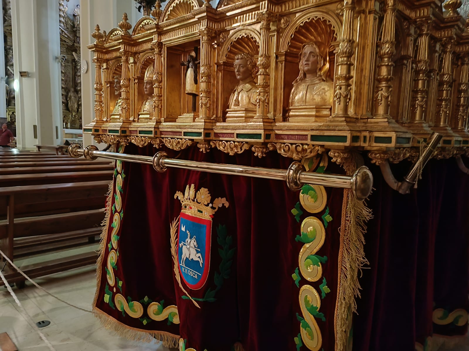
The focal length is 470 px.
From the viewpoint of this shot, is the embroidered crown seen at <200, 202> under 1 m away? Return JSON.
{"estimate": false}
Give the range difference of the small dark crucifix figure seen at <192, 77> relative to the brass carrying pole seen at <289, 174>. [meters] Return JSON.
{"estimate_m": 0.60}
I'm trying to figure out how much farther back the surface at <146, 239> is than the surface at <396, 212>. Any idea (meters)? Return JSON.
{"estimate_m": 0.56}
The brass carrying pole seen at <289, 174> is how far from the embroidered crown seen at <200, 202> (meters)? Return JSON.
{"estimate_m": 0.65}
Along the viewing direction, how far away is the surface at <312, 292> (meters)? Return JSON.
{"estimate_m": 1.91}
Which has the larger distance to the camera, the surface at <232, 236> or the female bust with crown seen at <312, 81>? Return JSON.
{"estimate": "surface at <232, 236>"}
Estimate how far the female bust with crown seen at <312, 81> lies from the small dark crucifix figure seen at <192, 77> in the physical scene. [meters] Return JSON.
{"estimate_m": 0.65}
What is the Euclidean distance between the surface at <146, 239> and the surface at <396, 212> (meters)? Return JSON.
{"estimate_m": 1.34}
